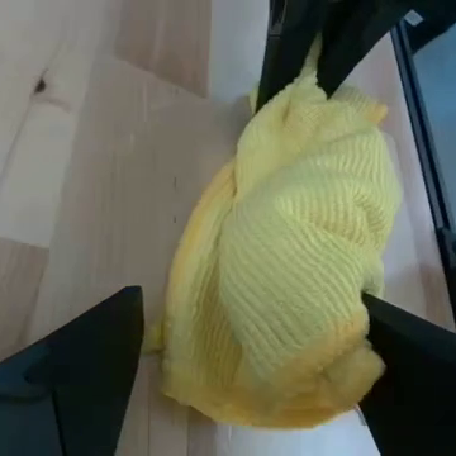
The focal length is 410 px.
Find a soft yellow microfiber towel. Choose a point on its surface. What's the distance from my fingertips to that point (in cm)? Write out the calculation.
Where the fingertips would meet: pixel (232, 303), depth ≈ 11.0 cm
Soft yellow microfiber towel: pixel (274, 365), depth ≈ 8.5 cm
Ahead = object depth - fingertip depth = 8.5 - 11.0 = -2.5 cm
Right of the fingertips ≈ 0.6 cm
Down from the fingertips ≈ 0.9 cm
Distance = √(ahead² + right² + down²) = √((-2.5)² + 0.6² + 0.9²) = 2.7 cm
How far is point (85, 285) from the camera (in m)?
0.10
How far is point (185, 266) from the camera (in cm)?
11.3
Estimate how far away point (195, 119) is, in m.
0.15
